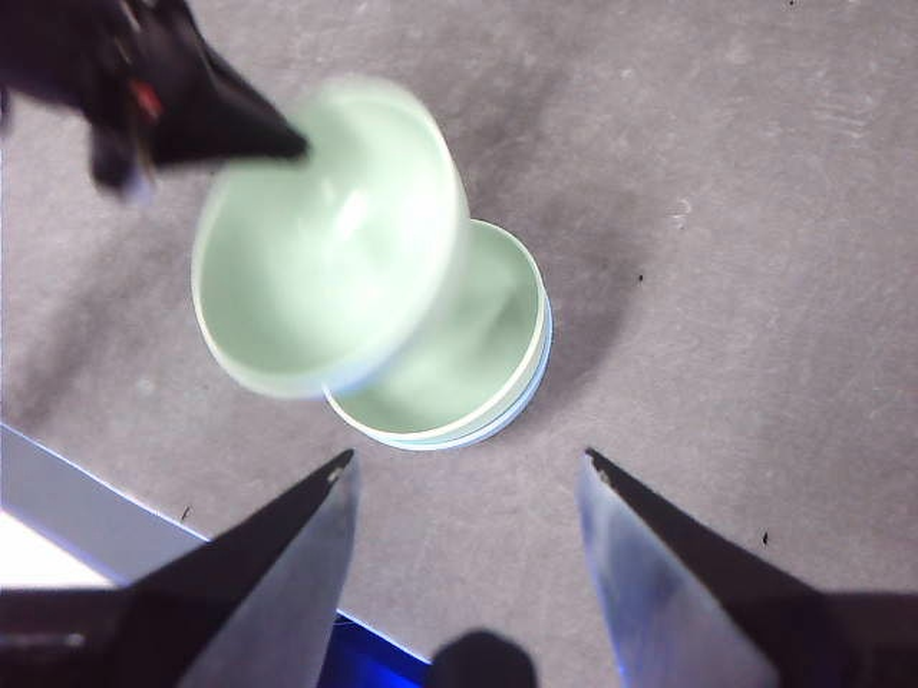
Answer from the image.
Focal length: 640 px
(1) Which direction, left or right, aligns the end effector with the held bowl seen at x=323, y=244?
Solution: left
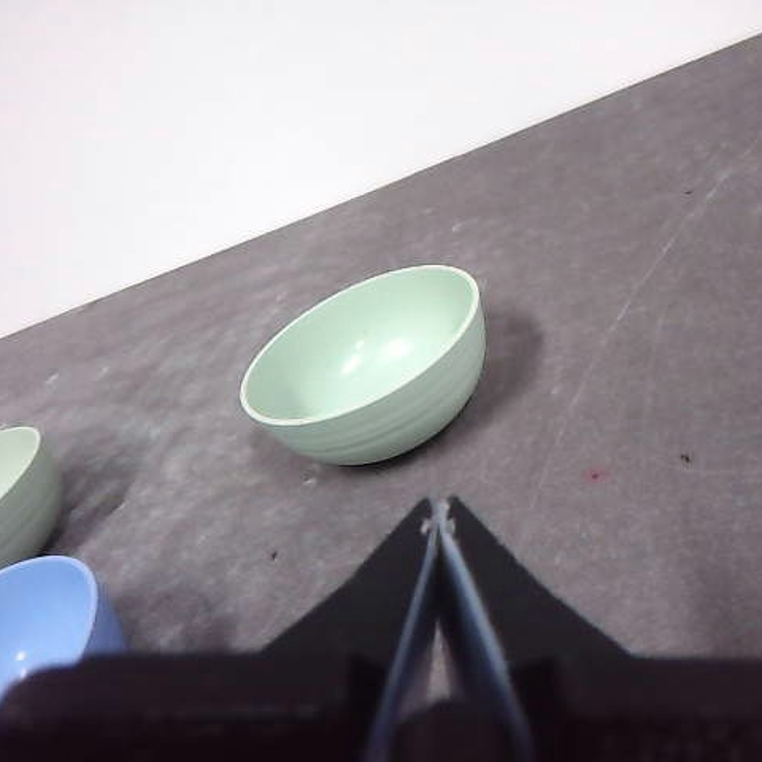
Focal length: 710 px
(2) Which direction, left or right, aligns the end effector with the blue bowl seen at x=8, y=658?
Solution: left
